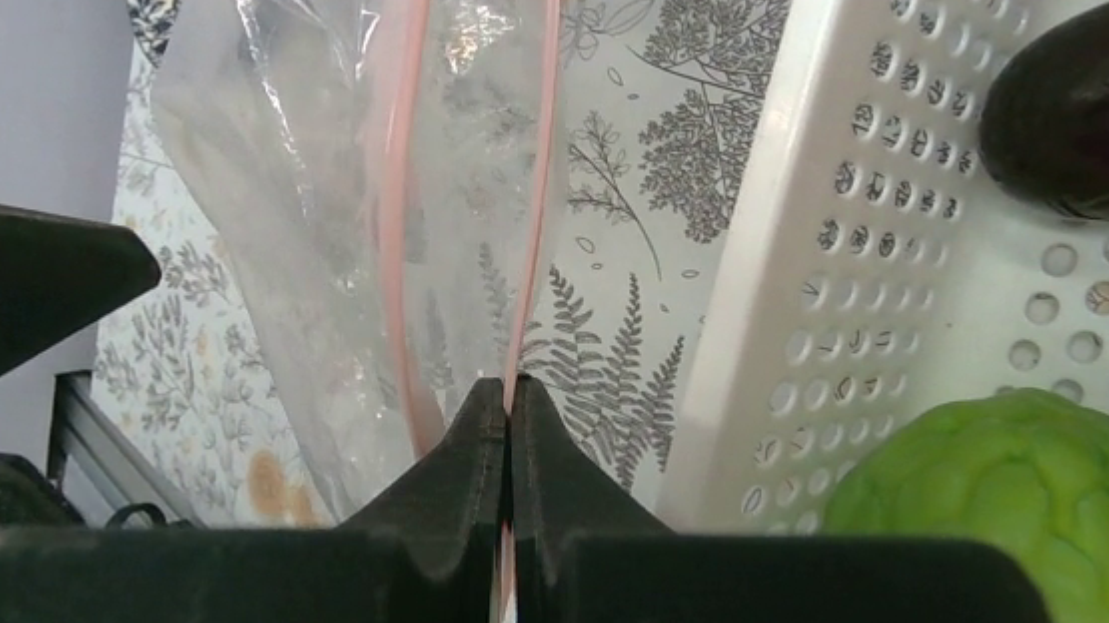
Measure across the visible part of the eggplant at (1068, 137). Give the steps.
True span ≈ 3.8 cm
Endpoints: (1068, 20), (1068, 214)
Apparent span = 214 - 20 = 194 px
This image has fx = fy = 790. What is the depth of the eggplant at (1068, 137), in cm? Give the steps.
Distance from the camera = focal length · true span / apparent span = 790 · 3.8 / 194 = 15.5 cm
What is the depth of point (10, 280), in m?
0.151
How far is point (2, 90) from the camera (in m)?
0.533
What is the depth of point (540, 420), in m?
0.120
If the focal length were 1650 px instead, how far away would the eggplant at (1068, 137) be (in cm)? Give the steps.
Distance from the camera = focal length · true span / apparent span = 1650 · 3.8 / 194 = 32.3 cm
